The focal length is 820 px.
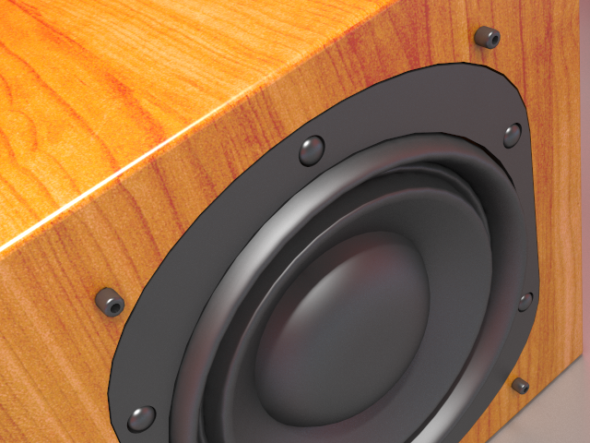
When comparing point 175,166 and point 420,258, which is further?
point 420,258

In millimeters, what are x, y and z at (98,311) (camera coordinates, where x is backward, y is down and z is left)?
(-322, 36, 78)

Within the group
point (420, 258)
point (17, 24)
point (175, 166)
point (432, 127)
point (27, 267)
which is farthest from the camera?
point (420, 258)

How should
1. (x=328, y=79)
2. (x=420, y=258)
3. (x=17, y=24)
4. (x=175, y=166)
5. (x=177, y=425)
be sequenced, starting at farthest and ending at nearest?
(x=420, y=258)
(x=17, y=24)
(x=177, y=425)
(x=328, y=79)
(x=175, y=166)

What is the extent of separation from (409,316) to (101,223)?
205 millimetres

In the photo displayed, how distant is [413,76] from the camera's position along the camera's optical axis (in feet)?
1.24

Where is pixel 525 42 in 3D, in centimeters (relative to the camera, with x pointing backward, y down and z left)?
(-42, -9, -12)

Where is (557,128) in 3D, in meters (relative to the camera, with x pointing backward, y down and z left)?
(-0.47, -0.05, -0.15)

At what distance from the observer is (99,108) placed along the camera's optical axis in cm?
34

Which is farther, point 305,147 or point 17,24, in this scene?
point 17,24

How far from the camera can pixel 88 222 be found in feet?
0.99

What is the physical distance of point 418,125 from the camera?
0.39m

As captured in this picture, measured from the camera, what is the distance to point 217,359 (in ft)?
1.26

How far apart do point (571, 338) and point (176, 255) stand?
1.21ft

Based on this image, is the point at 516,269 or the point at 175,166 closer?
the point at 175,166

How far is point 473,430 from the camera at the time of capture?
1.85ft

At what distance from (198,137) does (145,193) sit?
0.10 feet

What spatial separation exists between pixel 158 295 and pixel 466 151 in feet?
0.57

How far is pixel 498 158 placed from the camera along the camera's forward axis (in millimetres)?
446

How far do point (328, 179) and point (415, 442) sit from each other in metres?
0.23

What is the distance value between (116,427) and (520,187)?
262mm

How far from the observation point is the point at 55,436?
335 millimetres

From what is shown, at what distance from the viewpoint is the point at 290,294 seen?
413 mm
